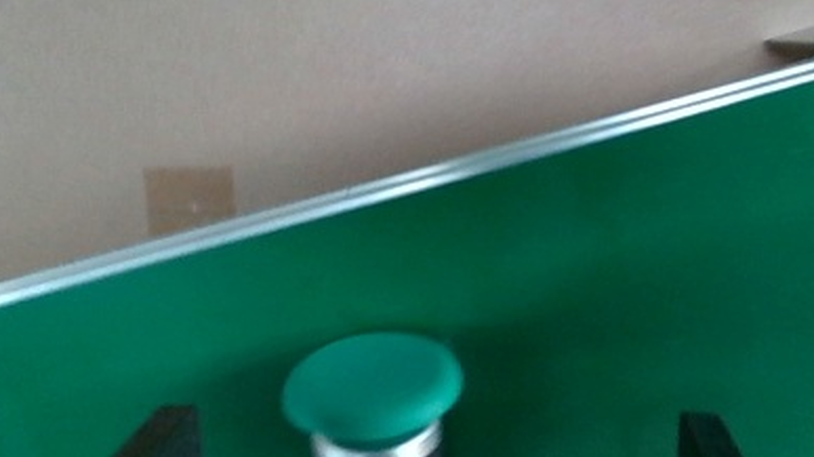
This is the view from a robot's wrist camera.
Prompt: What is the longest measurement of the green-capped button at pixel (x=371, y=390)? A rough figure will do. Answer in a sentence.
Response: That's around 40mm.

